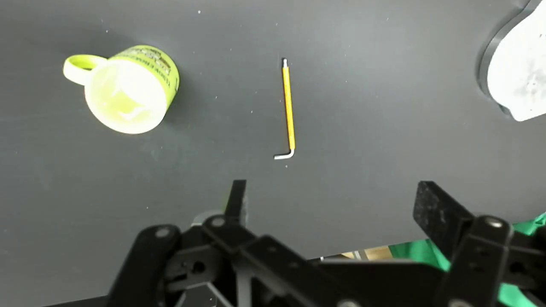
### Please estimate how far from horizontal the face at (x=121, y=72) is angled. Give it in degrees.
20

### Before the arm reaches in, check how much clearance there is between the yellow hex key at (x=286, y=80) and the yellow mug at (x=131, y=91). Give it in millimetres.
141

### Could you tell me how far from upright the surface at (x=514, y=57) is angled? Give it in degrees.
88

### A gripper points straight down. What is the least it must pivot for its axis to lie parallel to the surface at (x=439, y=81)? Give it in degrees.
90

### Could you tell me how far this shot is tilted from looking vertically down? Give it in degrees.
30

